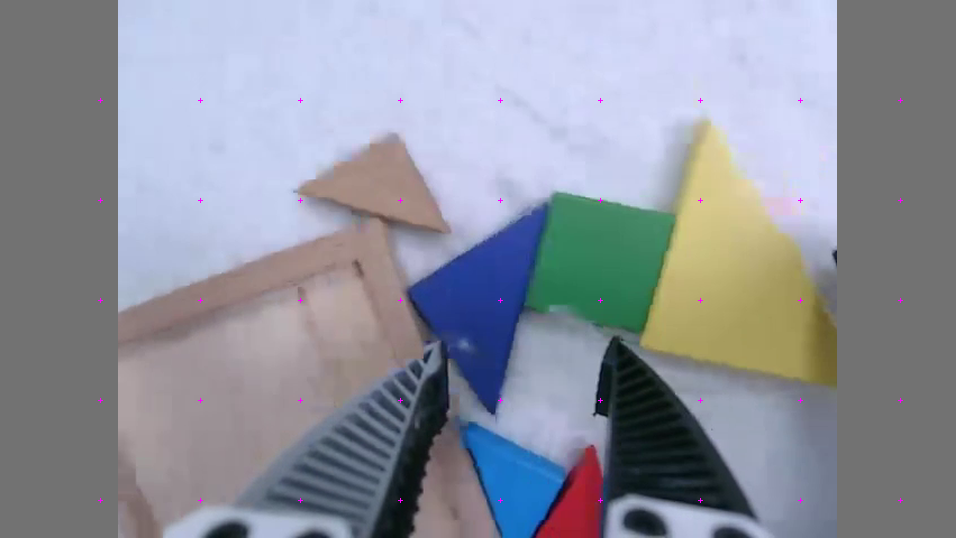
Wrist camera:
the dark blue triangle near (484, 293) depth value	168 mm.
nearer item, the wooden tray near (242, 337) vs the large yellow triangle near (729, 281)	The large yellow triangle.
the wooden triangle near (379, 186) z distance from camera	172 mm.
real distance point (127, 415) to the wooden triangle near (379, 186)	129 mm.
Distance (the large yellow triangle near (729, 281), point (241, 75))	178 mm.
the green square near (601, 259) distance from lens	163 mm.
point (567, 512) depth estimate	165 mm.
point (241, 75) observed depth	180 mm.
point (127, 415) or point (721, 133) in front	Point (721, 133).
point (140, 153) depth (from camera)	185 mm.
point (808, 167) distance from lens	153 mm.
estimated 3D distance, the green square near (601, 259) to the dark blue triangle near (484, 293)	39 mm.
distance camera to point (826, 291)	153 mm.
